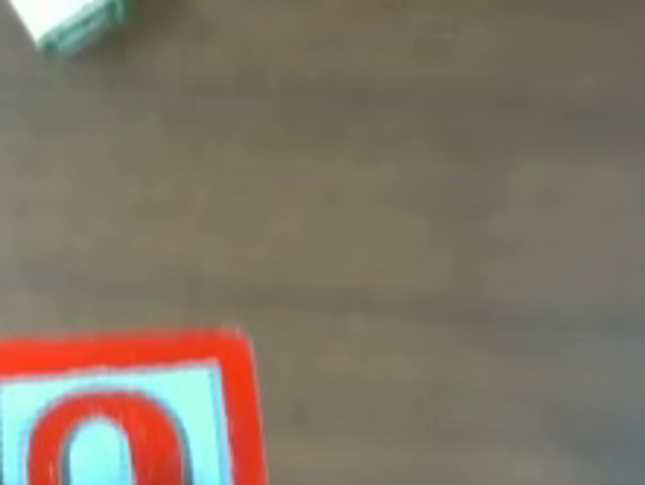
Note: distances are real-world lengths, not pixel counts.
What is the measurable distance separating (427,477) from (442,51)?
12.4 cm

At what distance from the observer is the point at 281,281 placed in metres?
0.282

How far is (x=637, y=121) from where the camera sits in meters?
0.295

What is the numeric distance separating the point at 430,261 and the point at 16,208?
12.3 centimetres

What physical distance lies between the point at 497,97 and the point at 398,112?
29 millimetres

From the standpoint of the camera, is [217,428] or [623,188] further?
[623,188]

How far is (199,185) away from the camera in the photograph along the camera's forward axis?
279 millimetres

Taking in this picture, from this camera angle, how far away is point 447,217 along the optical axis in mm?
288

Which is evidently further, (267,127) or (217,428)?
(267,127)

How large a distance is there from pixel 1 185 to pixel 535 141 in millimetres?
157

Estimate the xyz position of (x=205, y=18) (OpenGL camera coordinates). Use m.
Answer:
(-0.035, 0.067, -0.279)

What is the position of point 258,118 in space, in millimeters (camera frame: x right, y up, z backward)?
(-20, 37, -281)

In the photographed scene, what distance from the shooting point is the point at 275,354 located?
0.926 feet

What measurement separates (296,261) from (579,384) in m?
0.087

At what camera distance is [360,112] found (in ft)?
0.935

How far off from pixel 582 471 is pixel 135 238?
14.4 cm

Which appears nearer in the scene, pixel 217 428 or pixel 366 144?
pixel 217 428

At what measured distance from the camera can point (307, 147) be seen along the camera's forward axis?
0.283 metres

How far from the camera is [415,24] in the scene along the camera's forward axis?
28.7cm

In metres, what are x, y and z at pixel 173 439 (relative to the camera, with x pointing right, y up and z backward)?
(-0.014, -0.019, -0.090)

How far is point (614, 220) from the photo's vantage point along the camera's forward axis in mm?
295
